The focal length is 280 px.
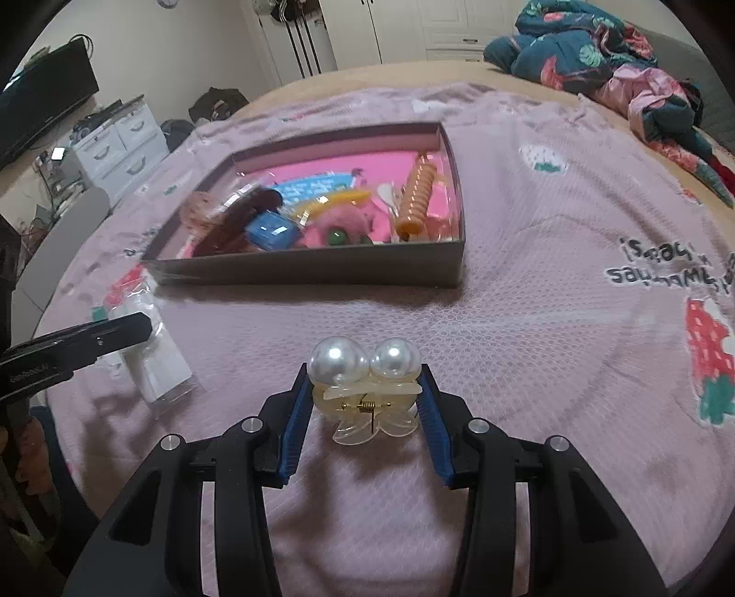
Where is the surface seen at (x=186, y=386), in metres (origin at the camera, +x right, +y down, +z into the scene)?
(-0.120, 0.057, 0.156)

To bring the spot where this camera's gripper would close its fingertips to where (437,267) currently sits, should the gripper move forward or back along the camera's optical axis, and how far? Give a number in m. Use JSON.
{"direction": "forward", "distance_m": 0.040}

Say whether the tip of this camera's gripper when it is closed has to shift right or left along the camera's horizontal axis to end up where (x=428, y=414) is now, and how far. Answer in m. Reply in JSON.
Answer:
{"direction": "right", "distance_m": 0.021}

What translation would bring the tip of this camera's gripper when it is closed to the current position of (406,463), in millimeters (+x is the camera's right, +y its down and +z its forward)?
(19, 40, -13)

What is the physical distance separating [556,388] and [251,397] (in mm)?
173

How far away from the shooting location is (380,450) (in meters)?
0.123

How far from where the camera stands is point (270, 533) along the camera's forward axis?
0.325ft

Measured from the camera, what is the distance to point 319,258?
0.179 m

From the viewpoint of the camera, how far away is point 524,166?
9.36 inches

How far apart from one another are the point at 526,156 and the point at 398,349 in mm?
290

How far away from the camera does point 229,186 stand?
353 mm

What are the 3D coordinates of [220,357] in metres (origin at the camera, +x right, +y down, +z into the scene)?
(-0.099, 0.038, 0.174)

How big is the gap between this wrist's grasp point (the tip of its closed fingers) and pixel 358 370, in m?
0.034

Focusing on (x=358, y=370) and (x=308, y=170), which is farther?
(x=308, y=170)

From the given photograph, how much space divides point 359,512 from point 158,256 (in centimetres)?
30.5

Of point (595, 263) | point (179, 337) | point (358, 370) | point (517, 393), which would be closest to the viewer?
point (358, 370)

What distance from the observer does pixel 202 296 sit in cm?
21.9

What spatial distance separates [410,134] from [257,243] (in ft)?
0.753

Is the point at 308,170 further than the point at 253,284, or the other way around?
the point at 308,170

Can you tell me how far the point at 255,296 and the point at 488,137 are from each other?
32.6 centimetres

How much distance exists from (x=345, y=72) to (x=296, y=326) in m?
1.466

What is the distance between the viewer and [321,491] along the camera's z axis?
0.374 ft

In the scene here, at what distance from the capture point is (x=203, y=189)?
0.307 m

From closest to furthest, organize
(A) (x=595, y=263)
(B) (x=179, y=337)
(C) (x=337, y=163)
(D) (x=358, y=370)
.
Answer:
1. (D) (x=358, y=370)
2. (A) (x=595, y=263)
3. (B) (x=179, y=337)
4. (C) (x=337, y=163)

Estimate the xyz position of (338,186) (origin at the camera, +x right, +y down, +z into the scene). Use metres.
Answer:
(-0.028, -0.121, 0.278)

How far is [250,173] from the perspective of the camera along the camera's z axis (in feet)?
1.190

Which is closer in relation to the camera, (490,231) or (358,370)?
(358,370)
